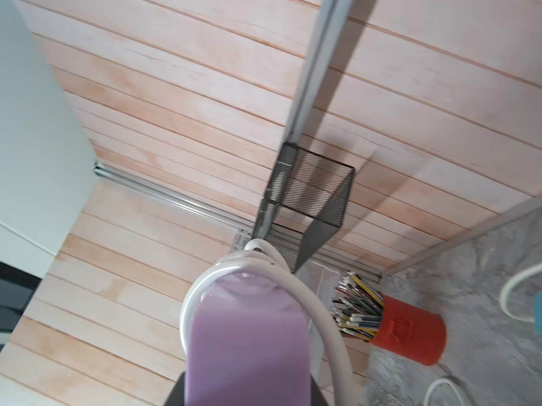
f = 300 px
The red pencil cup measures 11.8 cm across.
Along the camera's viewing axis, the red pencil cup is 52.1 cm out.
